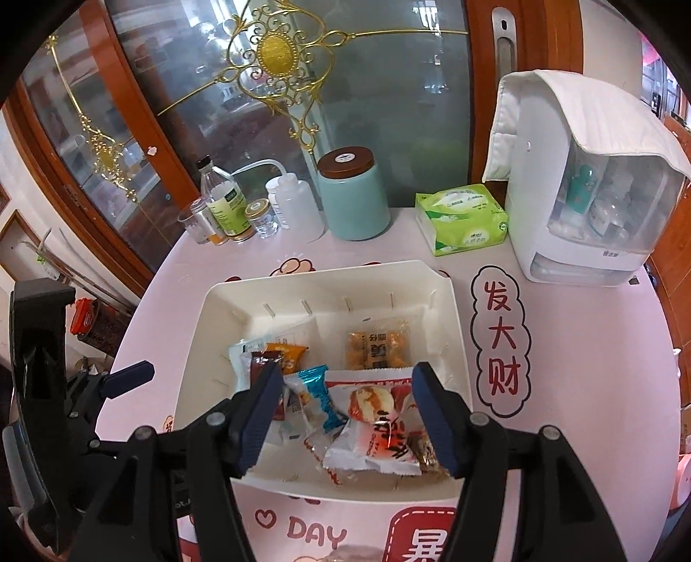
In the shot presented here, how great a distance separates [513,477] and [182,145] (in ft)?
2.663

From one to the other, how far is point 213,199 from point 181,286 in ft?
0.678

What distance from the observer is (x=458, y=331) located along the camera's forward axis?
0.234 m

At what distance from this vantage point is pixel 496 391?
0.880ft

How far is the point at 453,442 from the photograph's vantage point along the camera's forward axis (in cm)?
6.7

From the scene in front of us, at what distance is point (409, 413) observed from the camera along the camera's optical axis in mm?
238

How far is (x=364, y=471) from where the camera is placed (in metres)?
0.245

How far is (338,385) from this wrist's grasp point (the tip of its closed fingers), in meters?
0.120

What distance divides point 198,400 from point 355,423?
0.679 feet

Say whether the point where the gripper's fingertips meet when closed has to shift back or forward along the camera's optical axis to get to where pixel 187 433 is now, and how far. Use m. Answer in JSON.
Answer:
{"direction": "back", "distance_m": 0.063}

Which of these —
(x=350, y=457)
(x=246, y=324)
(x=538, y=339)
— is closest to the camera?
(x=350, y=457)

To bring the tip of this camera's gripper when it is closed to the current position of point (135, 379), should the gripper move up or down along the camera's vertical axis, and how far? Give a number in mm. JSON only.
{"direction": "down", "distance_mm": 32}

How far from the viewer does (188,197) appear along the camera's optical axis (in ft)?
1.757

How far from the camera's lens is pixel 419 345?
31.5 centimetres

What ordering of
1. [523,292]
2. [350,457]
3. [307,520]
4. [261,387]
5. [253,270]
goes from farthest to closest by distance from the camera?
[253,270], [523,292], [307,520], [350,457], [261,387]

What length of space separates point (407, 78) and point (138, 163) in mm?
720

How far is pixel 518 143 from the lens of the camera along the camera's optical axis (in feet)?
0.860

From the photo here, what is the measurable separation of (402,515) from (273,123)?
2.038ft

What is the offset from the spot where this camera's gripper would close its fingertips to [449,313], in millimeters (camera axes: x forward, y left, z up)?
(143, -111, 19)

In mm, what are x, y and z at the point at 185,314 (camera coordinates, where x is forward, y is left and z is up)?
(452, 316, -33)

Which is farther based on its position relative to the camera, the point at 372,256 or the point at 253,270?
the point at 253,270

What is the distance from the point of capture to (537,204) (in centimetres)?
24.3

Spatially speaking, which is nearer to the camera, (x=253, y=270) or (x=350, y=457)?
(x=350, y=457)

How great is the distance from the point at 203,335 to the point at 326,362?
6.70 inches

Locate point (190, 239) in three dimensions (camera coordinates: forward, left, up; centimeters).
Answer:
(60.2, 41.5, 15.5)

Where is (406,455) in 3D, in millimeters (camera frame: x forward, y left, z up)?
(203, -54, -142)

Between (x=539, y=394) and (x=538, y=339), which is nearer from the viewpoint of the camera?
(x=539, y=394)
